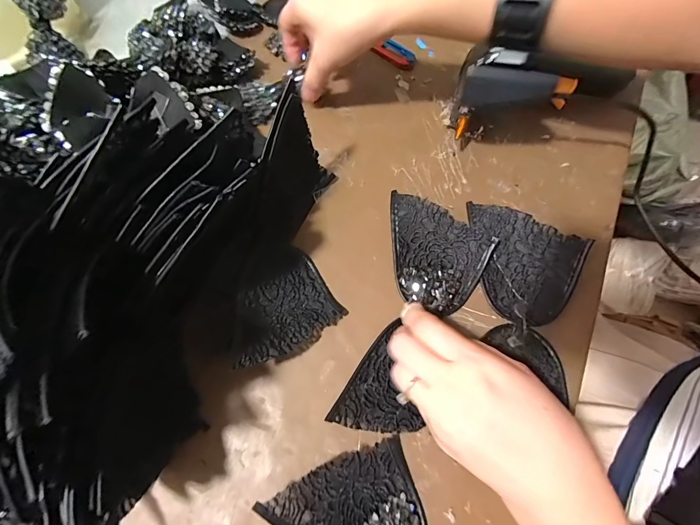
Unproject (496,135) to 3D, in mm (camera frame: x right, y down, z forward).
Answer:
(155, -134, 379)

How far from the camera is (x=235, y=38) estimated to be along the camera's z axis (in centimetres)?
43.0

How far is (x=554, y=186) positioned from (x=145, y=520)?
1.481ft

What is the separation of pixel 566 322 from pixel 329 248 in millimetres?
223

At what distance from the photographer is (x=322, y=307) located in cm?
31.1

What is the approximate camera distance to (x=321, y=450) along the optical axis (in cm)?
27.9

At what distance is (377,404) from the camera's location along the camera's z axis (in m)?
0.283

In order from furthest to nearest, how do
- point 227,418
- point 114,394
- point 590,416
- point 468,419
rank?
point 590,416 → point 227,418 → point 114,394 → point 468,419

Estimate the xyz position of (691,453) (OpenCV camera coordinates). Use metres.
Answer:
(0.289, 0.162, 0.304)

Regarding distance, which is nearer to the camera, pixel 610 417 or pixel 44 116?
pixel 44 116

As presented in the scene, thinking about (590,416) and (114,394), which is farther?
(590,416)

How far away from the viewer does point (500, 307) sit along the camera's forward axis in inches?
12.39

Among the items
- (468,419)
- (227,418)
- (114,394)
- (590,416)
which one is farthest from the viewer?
(590,416)

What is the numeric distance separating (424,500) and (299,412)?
0.113 m

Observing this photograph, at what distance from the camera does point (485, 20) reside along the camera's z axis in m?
0.265

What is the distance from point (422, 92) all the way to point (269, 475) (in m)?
0.402

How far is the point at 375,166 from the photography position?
36.8cm

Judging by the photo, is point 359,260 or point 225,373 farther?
point 359,260

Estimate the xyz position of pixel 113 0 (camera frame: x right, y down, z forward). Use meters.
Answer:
(-0.301, -0.333, 0.458)

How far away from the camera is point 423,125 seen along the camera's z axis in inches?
15.25

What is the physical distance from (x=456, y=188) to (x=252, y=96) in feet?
0.775

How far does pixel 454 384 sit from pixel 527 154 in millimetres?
267

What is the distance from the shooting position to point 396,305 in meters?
0.318
